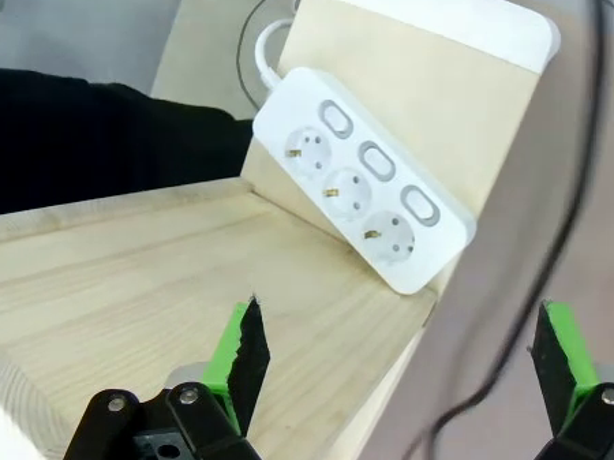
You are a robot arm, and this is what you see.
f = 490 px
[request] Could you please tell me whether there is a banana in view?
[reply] No, there is no banana in view.
[request] wondering how long the white three-socket power strip located at (366, 180) is
Roughly is fine.
[reply] 18 cm
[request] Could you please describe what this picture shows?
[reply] A white power strip with three sockets and three switches rests against a pale wooden structure, with a dark cable to the right and black-and-green gripper fingers at the bottom.
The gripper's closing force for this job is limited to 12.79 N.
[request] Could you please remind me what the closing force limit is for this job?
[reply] The closing force limit is 12.79 N.
